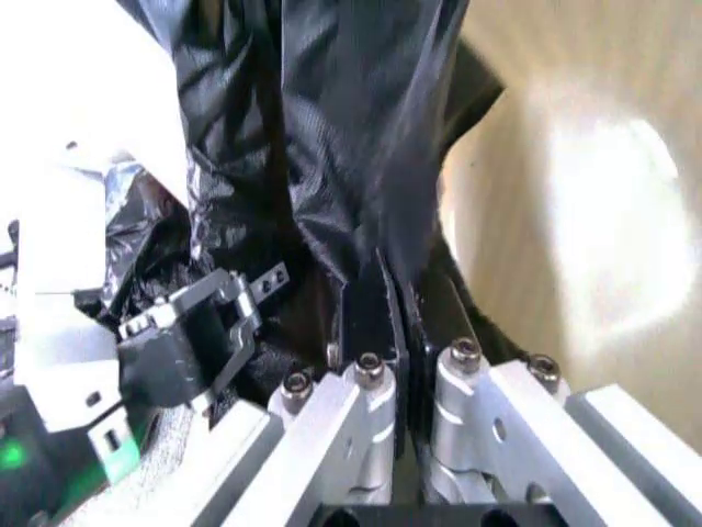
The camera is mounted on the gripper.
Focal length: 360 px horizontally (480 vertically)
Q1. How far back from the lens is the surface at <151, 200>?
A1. 0.798 meters.

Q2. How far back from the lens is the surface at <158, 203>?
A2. 0.797 meters.

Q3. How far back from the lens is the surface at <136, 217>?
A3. 0.785 meters.

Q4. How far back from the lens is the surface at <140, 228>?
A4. 0.773 meters.

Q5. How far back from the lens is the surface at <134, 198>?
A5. 0.807 meters.

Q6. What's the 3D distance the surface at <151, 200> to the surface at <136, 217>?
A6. 0.043 meters.

